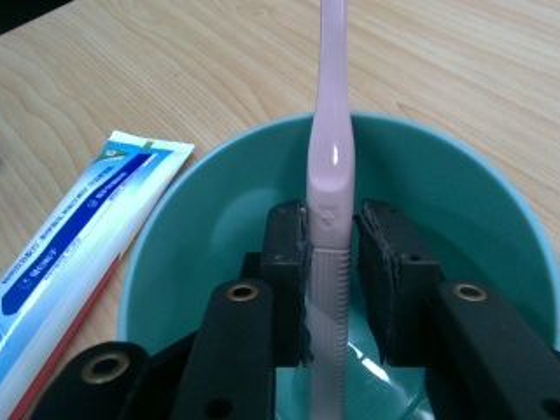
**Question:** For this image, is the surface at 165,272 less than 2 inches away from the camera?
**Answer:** no

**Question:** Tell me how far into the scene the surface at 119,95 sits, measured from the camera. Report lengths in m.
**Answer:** 0.28 metres

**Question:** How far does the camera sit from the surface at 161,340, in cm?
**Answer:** 8 centimetres

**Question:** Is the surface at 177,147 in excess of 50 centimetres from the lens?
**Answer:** no

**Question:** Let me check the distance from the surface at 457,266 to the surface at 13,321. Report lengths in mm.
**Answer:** 171 millimetres

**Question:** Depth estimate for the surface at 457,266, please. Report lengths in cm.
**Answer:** 11 centimetres

